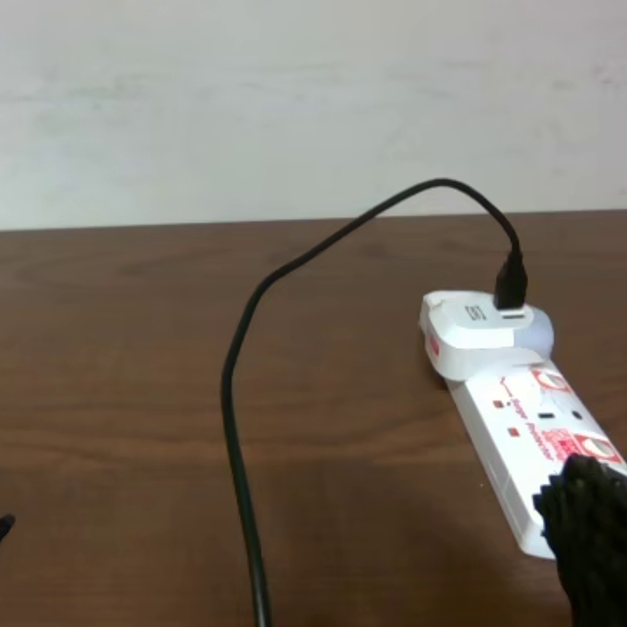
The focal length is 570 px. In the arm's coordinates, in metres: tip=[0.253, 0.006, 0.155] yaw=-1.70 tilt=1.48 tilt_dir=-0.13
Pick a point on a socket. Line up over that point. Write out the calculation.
Socket: at (523, 418)
Going straight down, the gripper lands: below the picture
Gap right in the picture ≈ 0.134 m
Gap up in the picture ≈ 0.169 m
Picture right, in the arm's axes = (cos(yaw), sin(yaw)) = (cos(-1.70), sin(-1.70)) = (-0.129, -0.992)
Picture up, in the arm's axes = (-sin(yaw), cos(yaw)) = (0.992, -0.129)
Move = gap right × picture right + gap up × picture up = 0.134 × (-0.129, -0.992) + 0.169 × (0.992, -0.129) = (0.150, -0.155) m
Goal = tip + move = (0.253, 0.006) + (0.150, -0.155) = (0.403, -0.149) m
Length of the move = √(0.150² + (-0.155)²) = 0.216 m
Lined up before moving (within 0.02 m)? 0.216 ≥ 0.02, so no
